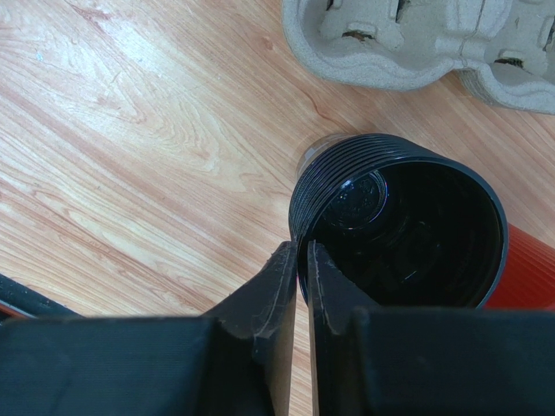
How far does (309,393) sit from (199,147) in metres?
0.26

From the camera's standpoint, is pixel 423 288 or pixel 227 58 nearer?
pixel 423 288

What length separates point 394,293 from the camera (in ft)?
0.62

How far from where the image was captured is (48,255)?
298mm

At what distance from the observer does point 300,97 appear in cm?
26.8

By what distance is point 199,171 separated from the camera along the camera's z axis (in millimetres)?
283

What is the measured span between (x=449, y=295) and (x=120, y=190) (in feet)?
0.77

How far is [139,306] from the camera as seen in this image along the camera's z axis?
1.041ft

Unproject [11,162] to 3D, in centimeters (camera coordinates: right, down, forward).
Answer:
(-18.7, -3.2, 27.3)

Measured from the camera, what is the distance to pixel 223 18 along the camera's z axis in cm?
24.9

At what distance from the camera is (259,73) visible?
0.26 meters

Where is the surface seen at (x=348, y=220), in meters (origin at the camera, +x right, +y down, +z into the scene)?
(0.043, 0.007, 0.219)

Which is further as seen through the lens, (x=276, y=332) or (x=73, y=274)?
(x=73, y=274)

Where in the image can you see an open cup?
(423, 174)

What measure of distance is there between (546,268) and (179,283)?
10.24 inches

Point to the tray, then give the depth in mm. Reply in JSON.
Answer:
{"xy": [353, 76], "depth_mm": 204}

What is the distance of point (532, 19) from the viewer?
0.24 m

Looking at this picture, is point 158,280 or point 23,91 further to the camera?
point 158,280

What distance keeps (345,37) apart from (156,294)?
24.3 centimetres
